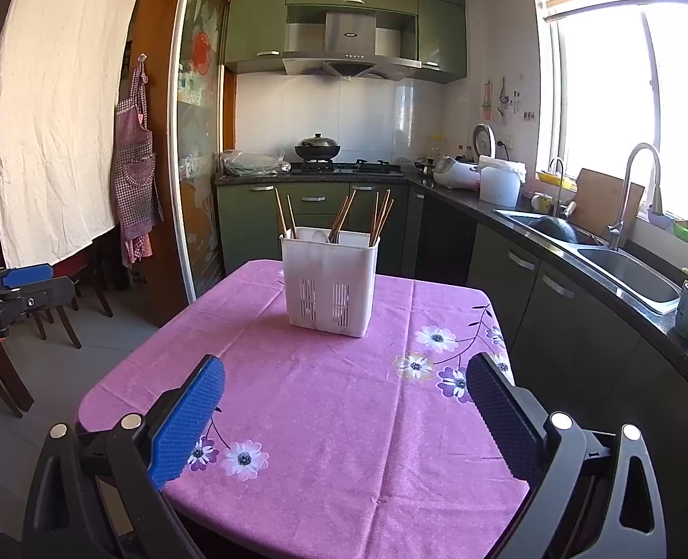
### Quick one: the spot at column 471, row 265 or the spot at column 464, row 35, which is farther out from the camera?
the spot at column 464, row 35

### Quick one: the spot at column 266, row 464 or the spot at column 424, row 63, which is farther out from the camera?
the spot at column 424, row 63

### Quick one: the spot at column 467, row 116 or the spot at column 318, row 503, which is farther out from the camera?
the spot at column 467, row 116

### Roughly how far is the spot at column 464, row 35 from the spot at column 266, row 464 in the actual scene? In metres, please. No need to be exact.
2.6 metres

